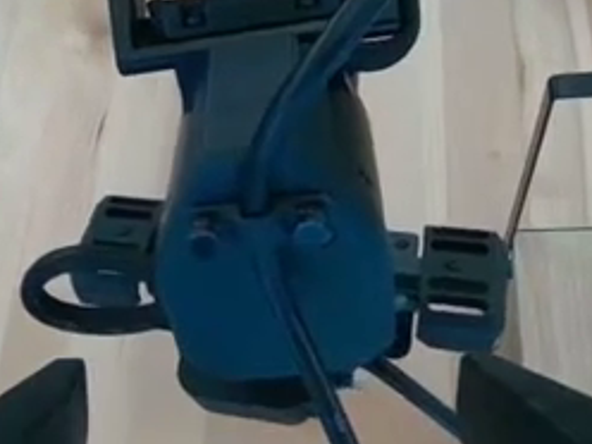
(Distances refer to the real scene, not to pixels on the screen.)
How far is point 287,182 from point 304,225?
0.43 inches

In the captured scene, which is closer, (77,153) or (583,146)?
(583,146)

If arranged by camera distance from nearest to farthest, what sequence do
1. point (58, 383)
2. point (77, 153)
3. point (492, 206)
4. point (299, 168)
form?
point (58, 383)
point (299, 168)
point (492, 206)
point (77, 153)

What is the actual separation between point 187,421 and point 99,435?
0.056m

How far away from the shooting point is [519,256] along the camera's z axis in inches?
16.83

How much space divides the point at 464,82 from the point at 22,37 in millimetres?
340

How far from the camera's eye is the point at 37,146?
557 mm

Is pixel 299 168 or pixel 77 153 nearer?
pixel 299 168

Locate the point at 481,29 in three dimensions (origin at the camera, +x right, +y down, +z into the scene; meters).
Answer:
(0.123, -0.130, 0.553)

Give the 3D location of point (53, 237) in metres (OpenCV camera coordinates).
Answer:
(-0.167, 0.011, 0.520)

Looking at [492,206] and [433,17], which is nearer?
[492,206]

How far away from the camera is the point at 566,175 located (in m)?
0.496

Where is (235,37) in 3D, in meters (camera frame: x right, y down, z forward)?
(-0.017, -0.050, 0.213)

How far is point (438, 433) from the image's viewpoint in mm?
433

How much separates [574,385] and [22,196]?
375 mm

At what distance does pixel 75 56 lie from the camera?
1.939 ft

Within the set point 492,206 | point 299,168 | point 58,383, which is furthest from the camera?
point 492,206

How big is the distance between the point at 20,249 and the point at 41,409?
1.534 ft

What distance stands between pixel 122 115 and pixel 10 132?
88 mm

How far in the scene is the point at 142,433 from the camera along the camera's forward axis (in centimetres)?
45.2

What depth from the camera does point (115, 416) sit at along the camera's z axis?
18.07 inches

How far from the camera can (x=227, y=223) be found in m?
0.183

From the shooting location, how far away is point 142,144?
54.6 cm
